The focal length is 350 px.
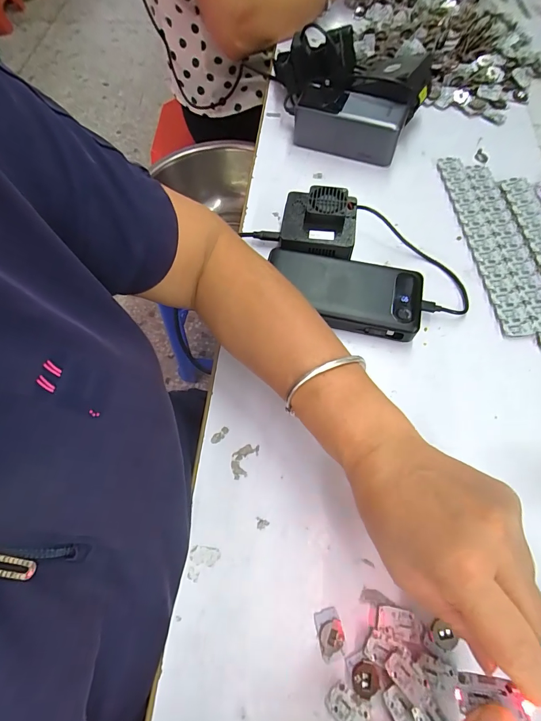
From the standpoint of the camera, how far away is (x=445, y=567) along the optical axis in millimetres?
162

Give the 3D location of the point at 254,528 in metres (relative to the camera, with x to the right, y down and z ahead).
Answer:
(-0.013, 0.134, 0.284)

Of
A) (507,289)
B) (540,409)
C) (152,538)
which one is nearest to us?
(152,538)

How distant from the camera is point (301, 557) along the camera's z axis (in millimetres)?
275

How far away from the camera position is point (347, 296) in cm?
34.5

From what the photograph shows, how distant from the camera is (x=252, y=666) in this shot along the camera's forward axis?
0.810 feet

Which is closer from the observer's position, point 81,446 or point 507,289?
point 81,446

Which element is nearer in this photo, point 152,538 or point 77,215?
point 77,215

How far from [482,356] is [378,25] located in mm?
597

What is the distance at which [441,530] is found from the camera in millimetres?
170

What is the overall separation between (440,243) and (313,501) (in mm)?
314

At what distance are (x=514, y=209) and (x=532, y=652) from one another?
44.0 cm

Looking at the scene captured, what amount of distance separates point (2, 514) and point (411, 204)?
19.00 inches

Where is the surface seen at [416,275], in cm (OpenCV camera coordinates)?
(14.8, -8.7, 36.1)

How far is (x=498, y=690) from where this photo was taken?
0.172 metres

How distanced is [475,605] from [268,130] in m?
0.565

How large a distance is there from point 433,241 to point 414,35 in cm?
40.6

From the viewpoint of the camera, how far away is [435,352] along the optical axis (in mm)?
350

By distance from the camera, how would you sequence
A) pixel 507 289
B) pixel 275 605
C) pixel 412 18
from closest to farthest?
1. pixel 275 605
2. pixel 507 289
3. pixel 412 18

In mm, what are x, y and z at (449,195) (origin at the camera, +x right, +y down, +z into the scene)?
(221, -203, 437)

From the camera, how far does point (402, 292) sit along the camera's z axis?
345mm

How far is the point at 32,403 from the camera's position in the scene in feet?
0.539

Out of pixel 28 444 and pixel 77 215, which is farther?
pixel 77 215
